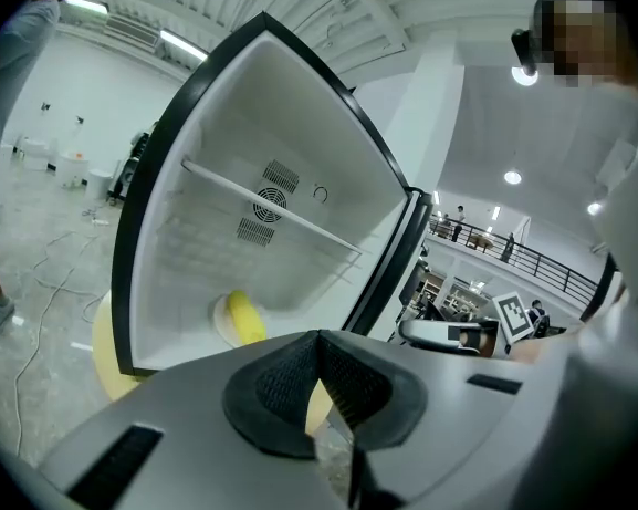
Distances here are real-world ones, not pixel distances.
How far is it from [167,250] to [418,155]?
2.525 feet

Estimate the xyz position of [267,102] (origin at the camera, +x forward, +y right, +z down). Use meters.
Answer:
(0.197, -0.079, -0.237)

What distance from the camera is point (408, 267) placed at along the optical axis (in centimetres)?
36.3

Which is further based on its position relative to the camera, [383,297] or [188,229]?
[383,297]

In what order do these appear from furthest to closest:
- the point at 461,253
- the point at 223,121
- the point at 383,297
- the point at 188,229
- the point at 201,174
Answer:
1. the point at 461,253
2. the point at 383,297
3. the point at 188,229
4. the point at 223,121
5. the point at 201,174

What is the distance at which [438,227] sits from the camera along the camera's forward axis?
5.467 meters

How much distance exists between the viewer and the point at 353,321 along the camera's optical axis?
1.223 feet

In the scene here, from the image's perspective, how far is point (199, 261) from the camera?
320 millimetres

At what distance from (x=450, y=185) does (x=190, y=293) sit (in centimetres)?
656.3

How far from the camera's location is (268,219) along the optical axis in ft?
1.254

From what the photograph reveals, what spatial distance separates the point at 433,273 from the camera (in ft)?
17.481

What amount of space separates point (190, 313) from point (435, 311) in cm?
184.5

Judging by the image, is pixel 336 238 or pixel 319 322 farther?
pixel 319 322

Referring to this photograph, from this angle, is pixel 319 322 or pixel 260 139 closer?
pixel 260 139

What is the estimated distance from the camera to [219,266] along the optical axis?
353 millimetres

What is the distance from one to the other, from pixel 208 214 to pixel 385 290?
411 mm

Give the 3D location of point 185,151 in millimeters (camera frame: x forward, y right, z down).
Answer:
(112, -122, -95)

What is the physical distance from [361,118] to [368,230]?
0.239m

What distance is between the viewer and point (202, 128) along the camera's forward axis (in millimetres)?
122

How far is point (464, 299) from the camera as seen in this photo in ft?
14.761

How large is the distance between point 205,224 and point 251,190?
0.122m

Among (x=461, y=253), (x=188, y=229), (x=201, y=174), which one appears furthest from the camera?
(x=461, y=253)

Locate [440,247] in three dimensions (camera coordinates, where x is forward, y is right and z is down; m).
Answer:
(5.328, 4.407, -0.258)
